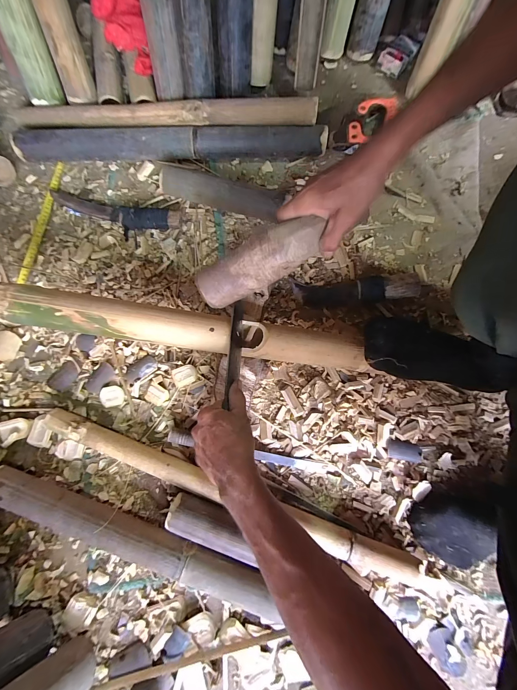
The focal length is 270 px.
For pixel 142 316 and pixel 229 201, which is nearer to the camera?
pixel 142 316

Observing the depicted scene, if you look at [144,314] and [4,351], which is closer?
[144,314]

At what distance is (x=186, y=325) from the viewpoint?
42.8 cm

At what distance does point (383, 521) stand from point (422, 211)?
1.992 feet

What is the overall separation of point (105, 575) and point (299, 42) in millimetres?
1047

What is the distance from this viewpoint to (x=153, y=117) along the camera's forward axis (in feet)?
1.819

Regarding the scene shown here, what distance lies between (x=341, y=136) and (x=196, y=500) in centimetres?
78.3

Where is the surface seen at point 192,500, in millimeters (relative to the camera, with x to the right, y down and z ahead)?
(-107, 251, 438)

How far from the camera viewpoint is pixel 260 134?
55.5 cm

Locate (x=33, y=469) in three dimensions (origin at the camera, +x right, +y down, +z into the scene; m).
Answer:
(-0.408, 0.226, 0.492)

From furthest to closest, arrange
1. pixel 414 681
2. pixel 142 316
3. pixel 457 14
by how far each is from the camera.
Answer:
1. pixel 457 14
2. pixel 142 316
3. pixel 414 681

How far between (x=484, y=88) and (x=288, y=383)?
17.31 inches

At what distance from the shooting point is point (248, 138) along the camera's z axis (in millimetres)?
557

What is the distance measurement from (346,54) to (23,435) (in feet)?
3.507

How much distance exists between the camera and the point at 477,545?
0.432 metres

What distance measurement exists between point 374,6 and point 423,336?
698mm

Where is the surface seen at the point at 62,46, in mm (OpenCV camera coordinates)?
(-379, -578, 525)

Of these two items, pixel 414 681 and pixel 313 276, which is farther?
pixel 313 276

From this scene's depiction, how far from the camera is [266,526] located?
0.276 m

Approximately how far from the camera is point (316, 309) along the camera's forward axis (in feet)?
1.773

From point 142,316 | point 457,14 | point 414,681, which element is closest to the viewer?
point 414,681

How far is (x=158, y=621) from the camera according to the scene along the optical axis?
44.1cm

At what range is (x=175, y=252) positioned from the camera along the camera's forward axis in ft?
1.854
